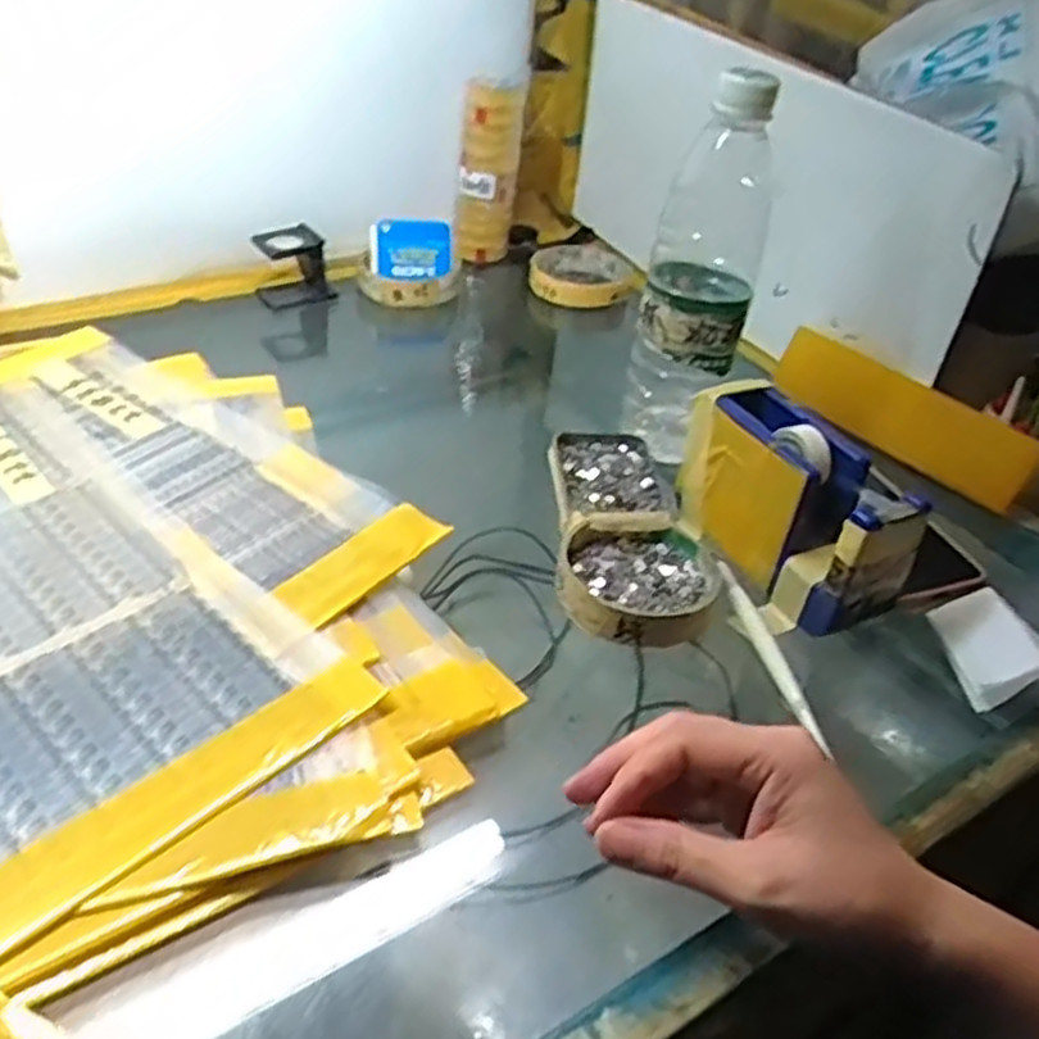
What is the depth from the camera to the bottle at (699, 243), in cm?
54.3
